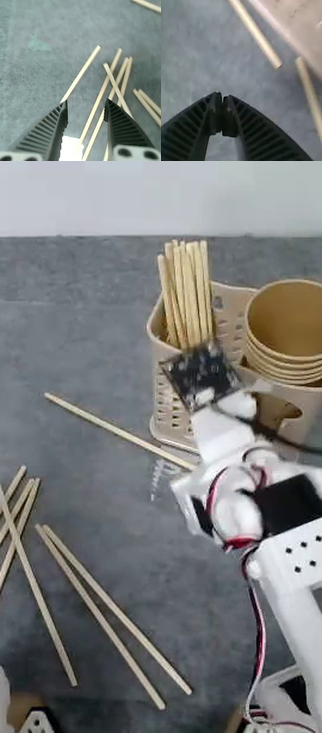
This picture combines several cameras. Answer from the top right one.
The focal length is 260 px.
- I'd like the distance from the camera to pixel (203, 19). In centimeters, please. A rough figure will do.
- ~22 centimeters
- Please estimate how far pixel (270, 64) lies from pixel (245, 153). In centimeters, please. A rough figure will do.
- ~14 centimeters
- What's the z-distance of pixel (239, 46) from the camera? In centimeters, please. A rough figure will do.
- ~22 centimeters
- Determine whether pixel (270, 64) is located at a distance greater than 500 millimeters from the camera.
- no
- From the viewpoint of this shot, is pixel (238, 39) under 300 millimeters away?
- yes
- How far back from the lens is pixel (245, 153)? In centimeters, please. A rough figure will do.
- ~9 centimeters
